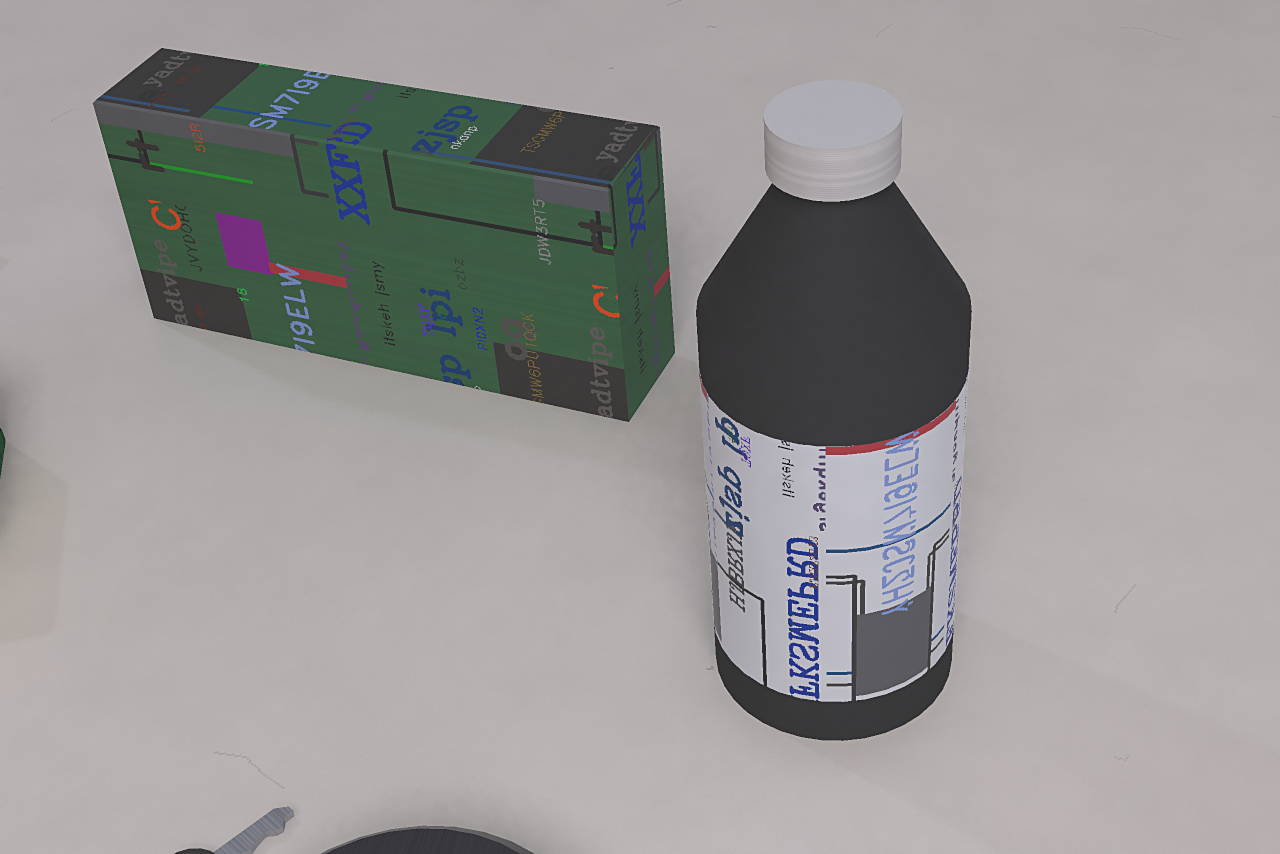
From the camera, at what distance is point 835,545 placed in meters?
0.437

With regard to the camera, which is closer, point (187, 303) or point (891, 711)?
point (891, 711)

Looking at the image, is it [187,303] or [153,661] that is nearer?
[153,661]

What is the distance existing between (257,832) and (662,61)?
1.365 feet

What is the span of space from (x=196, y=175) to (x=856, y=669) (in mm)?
279

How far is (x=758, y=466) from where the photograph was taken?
0.430 metres

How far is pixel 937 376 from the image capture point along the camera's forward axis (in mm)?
416

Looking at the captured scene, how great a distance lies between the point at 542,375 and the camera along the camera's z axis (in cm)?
59.1

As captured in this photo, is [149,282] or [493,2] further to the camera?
[493,2]

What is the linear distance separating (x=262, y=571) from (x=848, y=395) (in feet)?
0.706

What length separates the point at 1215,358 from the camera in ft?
1.953

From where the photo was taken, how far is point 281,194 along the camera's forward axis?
1.931ft

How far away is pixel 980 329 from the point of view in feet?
2.020

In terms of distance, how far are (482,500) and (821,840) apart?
0.537 feet

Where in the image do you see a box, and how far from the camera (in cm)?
(398, 226), 57.7 cm

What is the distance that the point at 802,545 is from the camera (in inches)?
17.30

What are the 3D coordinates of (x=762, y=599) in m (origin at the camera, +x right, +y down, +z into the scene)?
(0.030, 0.043, 0.458)

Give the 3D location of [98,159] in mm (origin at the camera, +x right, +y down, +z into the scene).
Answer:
(-218, -108, 744)
